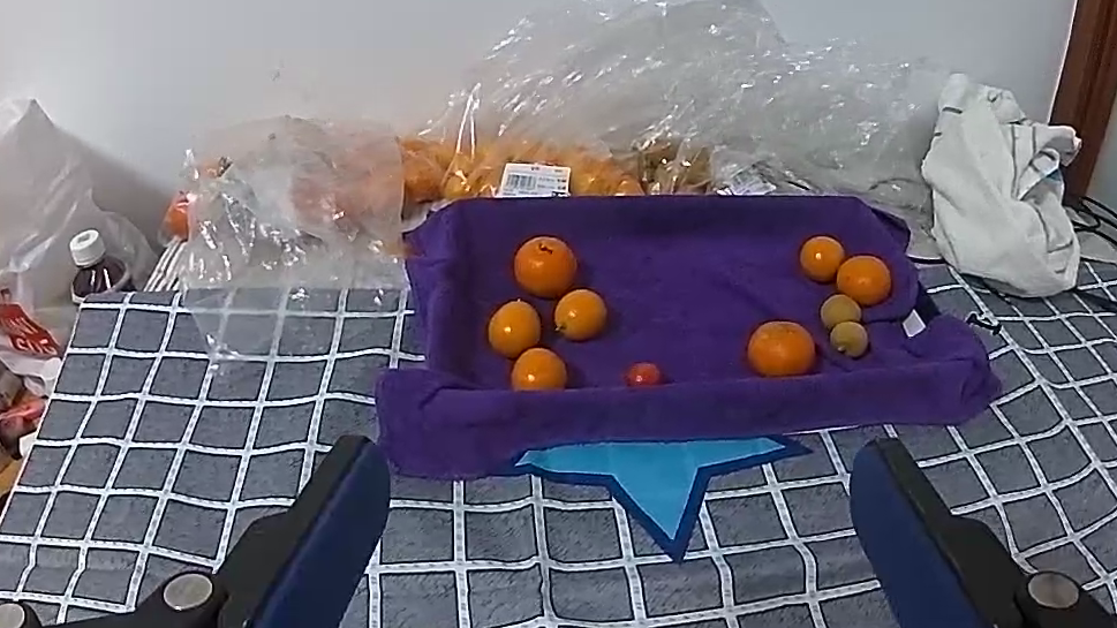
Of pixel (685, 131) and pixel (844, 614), pixel (685, 131) is higher.
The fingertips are 20.2 centimetres off the table.
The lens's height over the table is 30.5 centimetres.
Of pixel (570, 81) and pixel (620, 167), pixel (620, 167) is lower.
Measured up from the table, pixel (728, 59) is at 10.2 centimetres.
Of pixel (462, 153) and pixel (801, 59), pixel (801, 59) is higher.
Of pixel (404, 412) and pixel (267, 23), pixel (267, 23) is higher.
